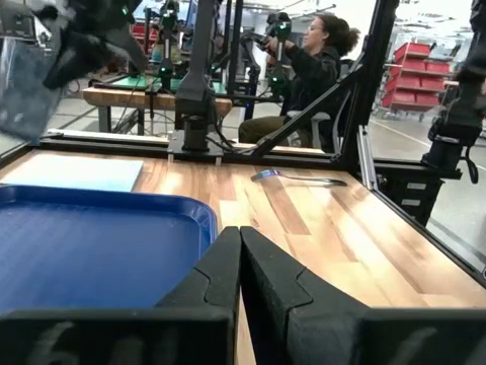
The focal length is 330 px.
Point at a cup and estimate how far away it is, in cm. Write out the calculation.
Pixel: (22, 86)
Edges: (8, 135), (42, 48)
Size in the image = sqrt((42 - 8)**2 + (135 - 48)**2) = 93 px
True size ~ 11.9 cm
Depth = focal length * true size / size in the image = 330 * 11.9 / 93 = 42.2 cm
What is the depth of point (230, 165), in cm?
74.7
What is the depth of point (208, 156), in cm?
73.9
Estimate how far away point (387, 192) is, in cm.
79.4
